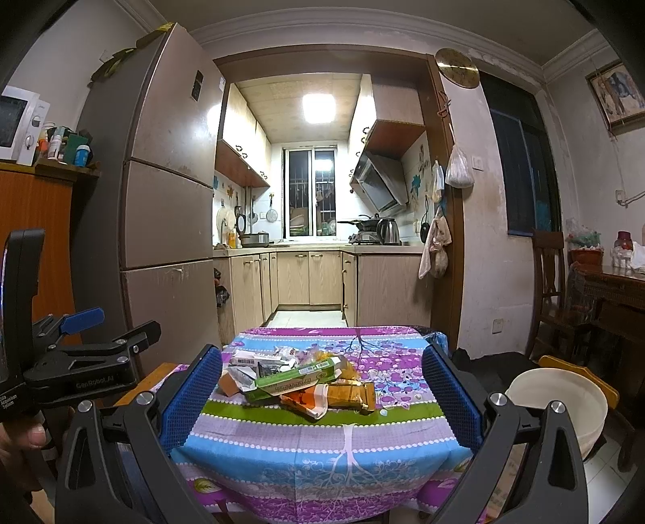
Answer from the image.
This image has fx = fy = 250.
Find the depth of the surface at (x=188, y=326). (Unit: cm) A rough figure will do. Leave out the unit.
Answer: 88
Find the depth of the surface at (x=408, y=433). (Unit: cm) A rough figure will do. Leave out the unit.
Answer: 31
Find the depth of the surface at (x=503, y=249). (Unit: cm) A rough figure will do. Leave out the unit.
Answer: 118
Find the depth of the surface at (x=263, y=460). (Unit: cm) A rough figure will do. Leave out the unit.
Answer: 26
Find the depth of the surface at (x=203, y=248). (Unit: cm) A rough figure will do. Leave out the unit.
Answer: 101
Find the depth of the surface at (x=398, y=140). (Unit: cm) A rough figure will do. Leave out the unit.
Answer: 169
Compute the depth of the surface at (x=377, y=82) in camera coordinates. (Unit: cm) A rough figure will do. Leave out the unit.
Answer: 134
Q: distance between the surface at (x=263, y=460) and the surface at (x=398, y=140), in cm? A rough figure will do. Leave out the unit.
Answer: 207
